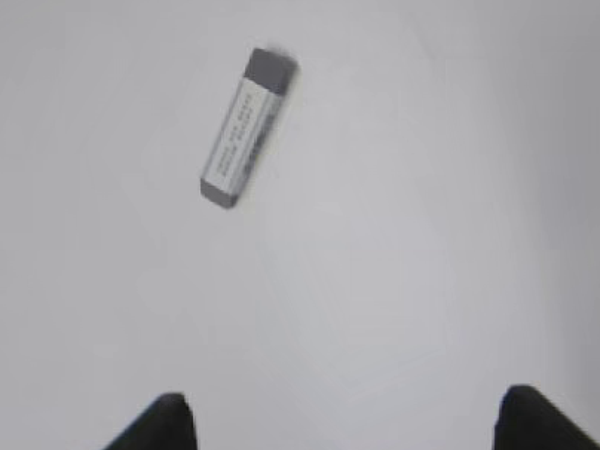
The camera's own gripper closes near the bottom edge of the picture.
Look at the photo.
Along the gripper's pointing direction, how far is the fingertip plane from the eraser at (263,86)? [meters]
0.178 m
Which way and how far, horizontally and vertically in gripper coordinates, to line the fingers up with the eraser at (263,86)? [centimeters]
left: 2.7 cm, up: 3.1 cm
